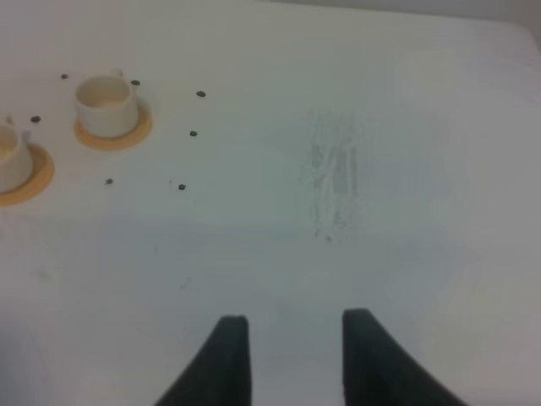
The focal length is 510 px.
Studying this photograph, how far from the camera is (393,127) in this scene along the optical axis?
1.622ft

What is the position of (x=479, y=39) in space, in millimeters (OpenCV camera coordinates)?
(245, -194, 596)

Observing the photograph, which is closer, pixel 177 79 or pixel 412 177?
pixel 412 177

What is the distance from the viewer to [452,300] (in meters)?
0.376

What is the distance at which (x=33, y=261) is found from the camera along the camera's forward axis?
38.2 cm

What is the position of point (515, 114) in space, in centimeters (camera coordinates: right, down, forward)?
(24.6, -9.2, 51.4)

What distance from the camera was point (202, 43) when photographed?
0.569 meters

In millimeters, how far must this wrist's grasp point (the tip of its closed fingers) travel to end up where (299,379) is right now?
230

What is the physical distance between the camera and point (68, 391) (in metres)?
0.323

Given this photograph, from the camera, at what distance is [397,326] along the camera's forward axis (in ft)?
1.184

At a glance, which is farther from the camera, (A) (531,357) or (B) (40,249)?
(B) (40,249)

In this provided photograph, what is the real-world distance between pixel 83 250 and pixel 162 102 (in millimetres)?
180

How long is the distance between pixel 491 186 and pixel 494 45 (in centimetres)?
22.7

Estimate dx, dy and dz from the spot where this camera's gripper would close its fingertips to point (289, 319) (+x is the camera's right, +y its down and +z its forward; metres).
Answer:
(0.010, 0.049, 0.240)

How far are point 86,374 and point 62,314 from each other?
0.161 feet

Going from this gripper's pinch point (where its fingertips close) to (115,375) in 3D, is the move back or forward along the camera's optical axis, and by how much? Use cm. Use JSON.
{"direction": "forward", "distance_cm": 21.1}

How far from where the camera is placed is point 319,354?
34.5cm

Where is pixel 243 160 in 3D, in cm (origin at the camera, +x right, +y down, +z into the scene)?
(-2.2, -4.2, 45.8)

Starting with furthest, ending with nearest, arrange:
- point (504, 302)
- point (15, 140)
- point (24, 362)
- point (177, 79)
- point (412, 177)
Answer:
point (177, 79) > point (412, 177) > point (15, 140) > point (504, 302) > point (24, 362)

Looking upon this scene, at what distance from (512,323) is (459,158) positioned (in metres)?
0.164

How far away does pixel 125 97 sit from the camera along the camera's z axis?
46.8 centimetres

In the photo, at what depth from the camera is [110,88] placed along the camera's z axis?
1.538 ft

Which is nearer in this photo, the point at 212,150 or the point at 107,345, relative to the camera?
the point at 107,345

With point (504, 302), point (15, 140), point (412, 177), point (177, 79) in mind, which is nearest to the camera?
point (504, 302)

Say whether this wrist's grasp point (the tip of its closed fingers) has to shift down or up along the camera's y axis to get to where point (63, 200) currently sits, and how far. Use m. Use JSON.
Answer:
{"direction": "up", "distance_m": 0.035}

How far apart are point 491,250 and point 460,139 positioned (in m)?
0.128

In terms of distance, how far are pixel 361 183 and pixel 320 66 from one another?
0.170 m
